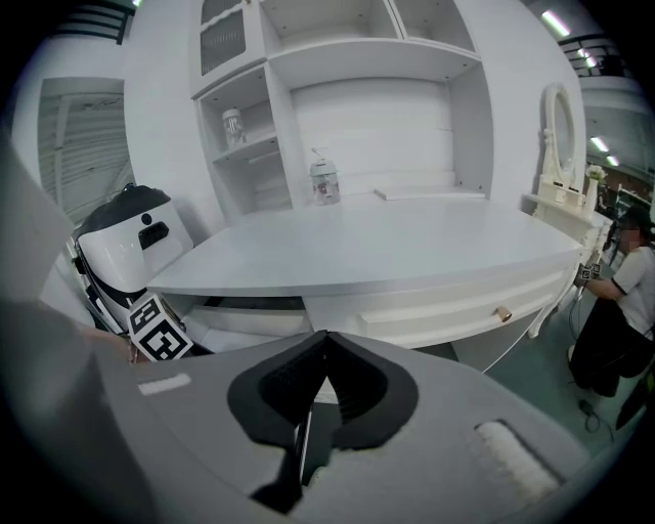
<question>Tell me the distance from the viewpoint to the surface at (184, 279). Measure in cm.</question>
<answer>~21.7 cm</answer>
<question>The surface at (296, 121) is how far from the camera in cm?</question>
<answer>~49.0 cm</answer>
<question>If I'm looking through this camera, how far away is the surface at (209, 272) in cm?</question>
<answer>~22.3 cm</answer>
<question>How far is the surface at (260, 272) from me, looking through this camera in cm?</question>
<answer>~19.8 cm</answer>
<question>Guess how far the surface at (317, 158) is from the lens. Measure in cm.</question>
<answer>~58.3 cm</answer>
<question>camera to the surface at (406, 308) distance pls
Measure in cm.</question>
<answer>~17.0 cm</answer>
<question>i need the depth for the surface at (321, 117)
Measure in cm.</question>
<answer>~49.5 cm</answer>
